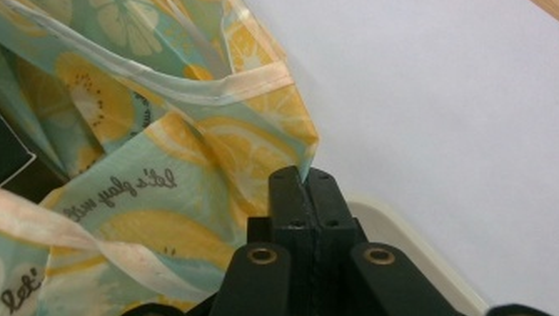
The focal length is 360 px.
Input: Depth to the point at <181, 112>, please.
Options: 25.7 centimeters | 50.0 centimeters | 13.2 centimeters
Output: 13.2 centimeters
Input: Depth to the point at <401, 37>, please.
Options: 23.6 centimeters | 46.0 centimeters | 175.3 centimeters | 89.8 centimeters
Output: 23.6 centimeters
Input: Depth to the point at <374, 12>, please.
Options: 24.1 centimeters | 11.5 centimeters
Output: 24.1 centimeters
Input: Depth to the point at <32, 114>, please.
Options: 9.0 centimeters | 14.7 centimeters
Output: 14.7 centimeters
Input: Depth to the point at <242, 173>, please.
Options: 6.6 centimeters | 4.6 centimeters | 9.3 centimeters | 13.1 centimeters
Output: 13.1 centimeters
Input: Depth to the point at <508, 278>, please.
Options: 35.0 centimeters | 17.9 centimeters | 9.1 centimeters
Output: 17.9 centimeters
